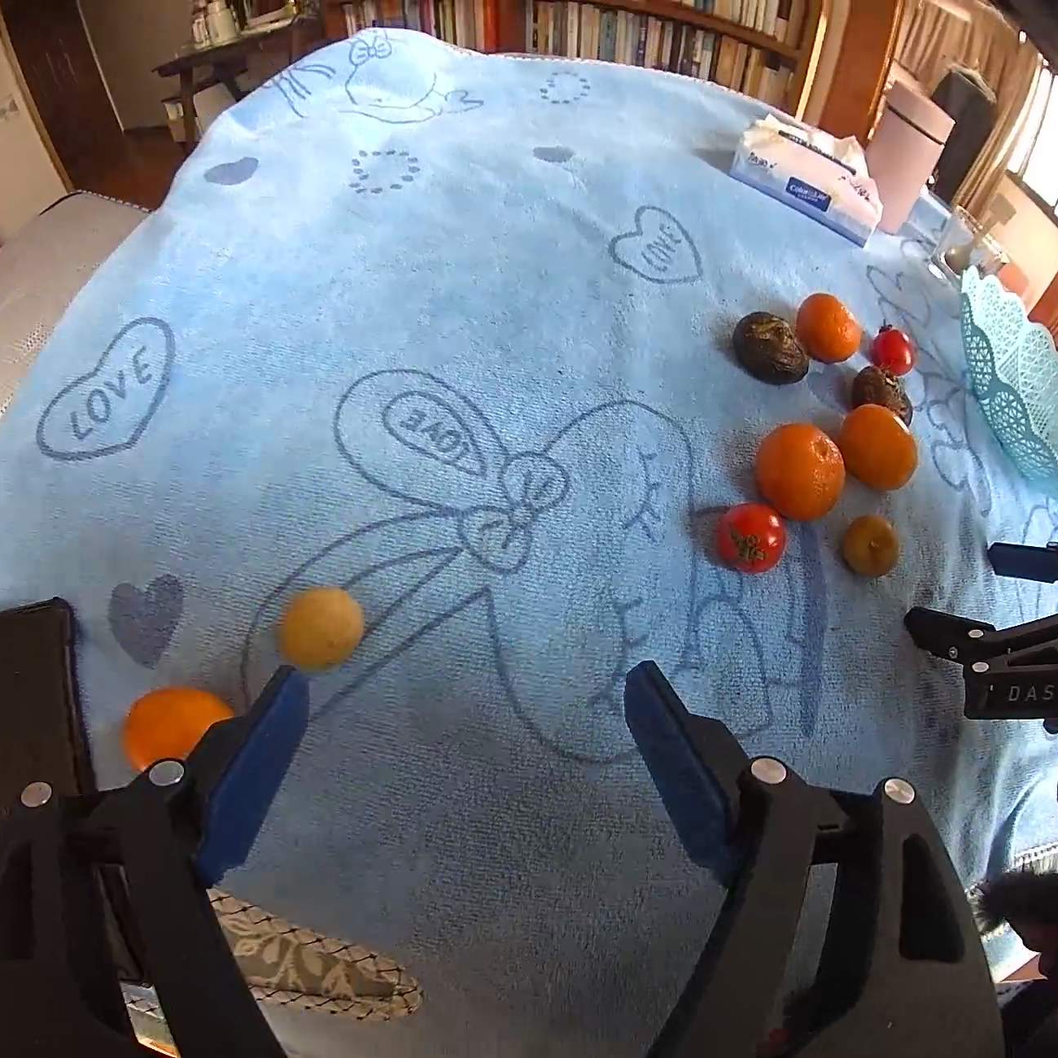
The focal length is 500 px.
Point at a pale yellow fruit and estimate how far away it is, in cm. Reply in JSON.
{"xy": [321, 628], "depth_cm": 14.9}
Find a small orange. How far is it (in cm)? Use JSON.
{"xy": [168, 726], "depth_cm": 12.8}
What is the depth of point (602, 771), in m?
0.145
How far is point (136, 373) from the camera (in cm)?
18.3
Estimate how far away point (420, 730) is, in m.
0.153
